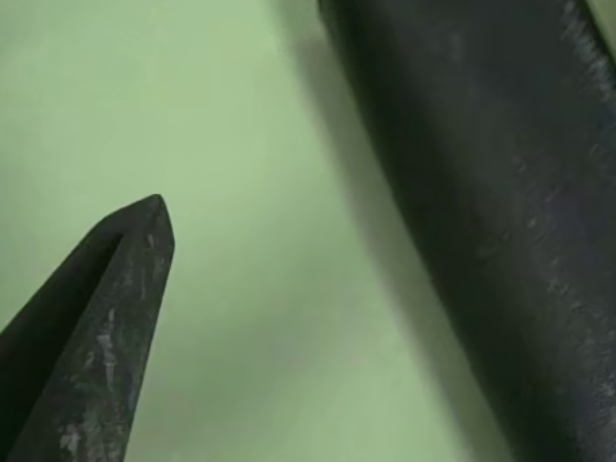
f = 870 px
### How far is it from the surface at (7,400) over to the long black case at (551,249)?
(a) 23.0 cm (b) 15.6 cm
b

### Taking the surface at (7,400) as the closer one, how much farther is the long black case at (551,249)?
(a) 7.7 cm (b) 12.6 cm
b

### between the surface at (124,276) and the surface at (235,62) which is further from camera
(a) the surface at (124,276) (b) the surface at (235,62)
b

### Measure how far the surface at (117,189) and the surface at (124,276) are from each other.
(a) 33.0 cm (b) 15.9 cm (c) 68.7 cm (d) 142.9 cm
b

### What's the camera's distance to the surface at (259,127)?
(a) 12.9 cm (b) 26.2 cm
b

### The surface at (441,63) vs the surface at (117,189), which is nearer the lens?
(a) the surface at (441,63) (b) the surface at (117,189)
a

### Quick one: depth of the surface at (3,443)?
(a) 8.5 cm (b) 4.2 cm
a

